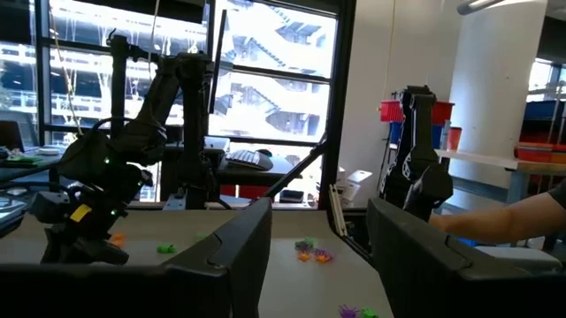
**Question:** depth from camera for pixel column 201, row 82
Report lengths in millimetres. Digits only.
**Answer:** 652

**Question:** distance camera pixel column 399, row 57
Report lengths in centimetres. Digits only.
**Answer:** 297.0

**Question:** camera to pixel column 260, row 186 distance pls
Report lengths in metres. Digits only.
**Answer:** 1.185

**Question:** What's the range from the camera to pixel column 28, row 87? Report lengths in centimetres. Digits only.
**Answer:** 282.9

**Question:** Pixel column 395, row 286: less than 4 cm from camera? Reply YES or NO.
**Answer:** NO

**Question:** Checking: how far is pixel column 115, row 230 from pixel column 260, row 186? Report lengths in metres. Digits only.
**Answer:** 0.614

